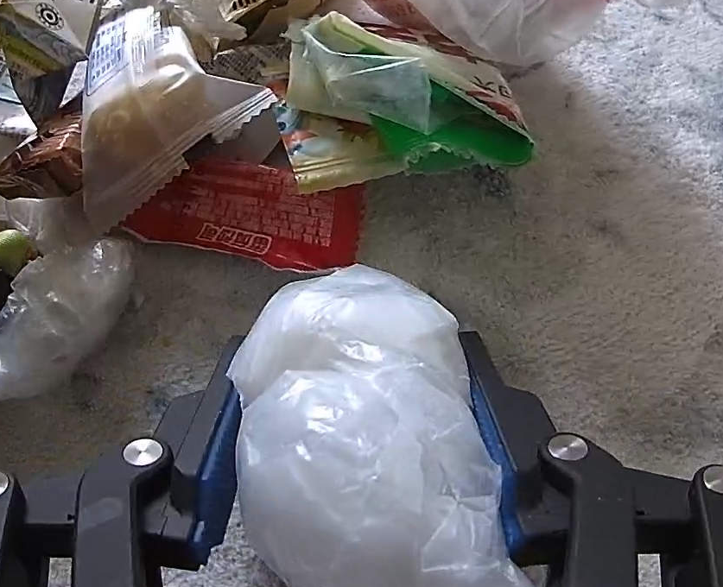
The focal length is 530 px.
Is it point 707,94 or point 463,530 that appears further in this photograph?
point 707,94

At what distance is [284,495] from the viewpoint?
0.258ft

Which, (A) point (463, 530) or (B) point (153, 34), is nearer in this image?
(A) point (463, 530)

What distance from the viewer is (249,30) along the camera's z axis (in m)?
0.157

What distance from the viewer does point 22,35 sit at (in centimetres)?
11.8

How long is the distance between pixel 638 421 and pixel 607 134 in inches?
3.40

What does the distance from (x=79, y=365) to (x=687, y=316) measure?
0.161m

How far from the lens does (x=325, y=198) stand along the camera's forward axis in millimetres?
133

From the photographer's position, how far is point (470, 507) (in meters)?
0.076

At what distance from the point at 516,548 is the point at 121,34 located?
6.34 inches

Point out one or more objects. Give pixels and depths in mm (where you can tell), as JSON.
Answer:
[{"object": "green wrapper", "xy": [405, 111], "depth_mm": 115}, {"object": "crumpled white plastic bag", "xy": [371, 439], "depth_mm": 81}, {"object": "red wrapper", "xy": [250, 224], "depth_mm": 135}, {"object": "small clear bag", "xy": [60, 318]}]

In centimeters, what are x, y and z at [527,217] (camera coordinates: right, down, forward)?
(4.4, -1.9, 13.7)

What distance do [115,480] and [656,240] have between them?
13.5 centimetres

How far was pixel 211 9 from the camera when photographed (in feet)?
0.473

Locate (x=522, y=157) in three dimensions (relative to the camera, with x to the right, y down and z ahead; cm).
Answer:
(3.9, -3.2, 12.0)

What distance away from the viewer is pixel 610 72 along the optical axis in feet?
0.512

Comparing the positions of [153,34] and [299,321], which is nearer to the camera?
[299,321]

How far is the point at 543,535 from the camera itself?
68mm
